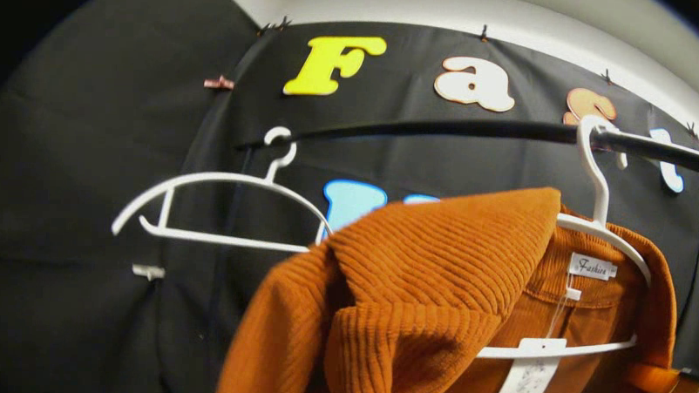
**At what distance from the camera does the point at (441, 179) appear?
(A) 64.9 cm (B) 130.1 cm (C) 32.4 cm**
(A)

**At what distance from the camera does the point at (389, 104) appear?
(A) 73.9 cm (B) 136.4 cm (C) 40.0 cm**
(A)

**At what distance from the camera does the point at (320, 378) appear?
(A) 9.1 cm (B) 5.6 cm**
(A)

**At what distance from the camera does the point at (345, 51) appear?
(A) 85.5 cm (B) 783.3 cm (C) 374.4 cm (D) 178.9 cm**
(A)

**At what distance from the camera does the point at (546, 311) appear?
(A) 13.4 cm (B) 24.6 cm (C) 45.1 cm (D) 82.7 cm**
(A)

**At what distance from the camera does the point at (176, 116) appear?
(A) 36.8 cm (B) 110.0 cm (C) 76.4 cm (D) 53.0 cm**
(C)

